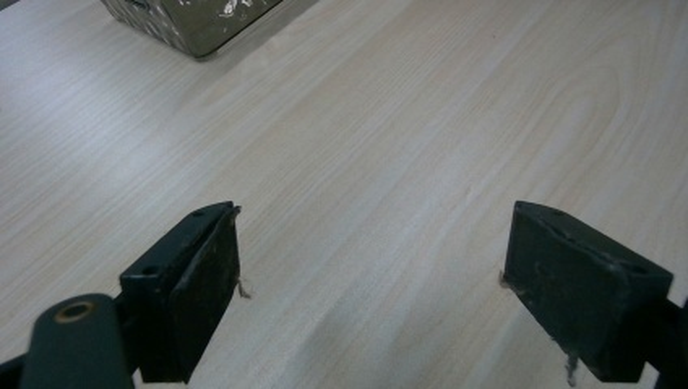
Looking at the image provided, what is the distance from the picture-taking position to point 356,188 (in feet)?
0.542

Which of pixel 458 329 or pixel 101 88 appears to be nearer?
pixel 458 329

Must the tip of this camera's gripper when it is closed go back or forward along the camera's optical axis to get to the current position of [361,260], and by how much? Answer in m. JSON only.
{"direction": "forward", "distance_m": 0.032}

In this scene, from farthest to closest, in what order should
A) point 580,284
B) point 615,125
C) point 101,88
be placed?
point 101,88 → point 615,125 → point 580,284

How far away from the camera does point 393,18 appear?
23.3 centimetres

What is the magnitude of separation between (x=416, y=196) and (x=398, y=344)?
0.062m

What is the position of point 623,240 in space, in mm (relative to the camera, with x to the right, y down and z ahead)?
(104, 17, 130)

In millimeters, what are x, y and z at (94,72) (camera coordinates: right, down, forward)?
(-192, -95, 269)

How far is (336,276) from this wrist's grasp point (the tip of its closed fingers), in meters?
0.042

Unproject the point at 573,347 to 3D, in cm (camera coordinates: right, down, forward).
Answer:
(4.8, 3.2, 7.3)

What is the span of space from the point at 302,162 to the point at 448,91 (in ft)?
0.284

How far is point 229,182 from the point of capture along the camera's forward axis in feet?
0.598

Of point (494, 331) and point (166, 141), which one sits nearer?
point (494, 331)

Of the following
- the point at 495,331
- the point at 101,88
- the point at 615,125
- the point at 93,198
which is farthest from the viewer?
the point at 101,88

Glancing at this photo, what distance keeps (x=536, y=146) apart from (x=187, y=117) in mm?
195

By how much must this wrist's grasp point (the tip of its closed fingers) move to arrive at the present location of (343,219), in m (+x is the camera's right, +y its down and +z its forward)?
(-0.010, 0.004, 0.044)

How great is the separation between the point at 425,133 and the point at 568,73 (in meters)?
0.081

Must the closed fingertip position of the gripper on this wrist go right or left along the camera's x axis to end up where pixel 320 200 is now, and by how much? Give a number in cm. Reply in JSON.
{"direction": "left", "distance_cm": 2.1}

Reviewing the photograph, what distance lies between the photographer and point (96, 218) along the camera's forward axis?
187 mm

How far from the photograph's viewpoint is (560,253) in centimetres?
7.5

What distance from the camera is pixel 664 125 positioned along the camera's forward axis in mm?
153

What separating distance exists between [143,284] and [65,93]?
0.278 metres

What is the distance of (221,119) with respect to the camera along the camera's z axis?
0.210 meters

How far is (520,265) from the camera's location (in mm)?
90

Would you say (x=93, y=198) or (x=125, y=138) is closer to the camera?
(x=93, y=198)

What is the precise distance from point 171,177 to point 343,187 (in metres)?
0.098

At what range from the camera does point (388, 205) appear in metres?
0.157
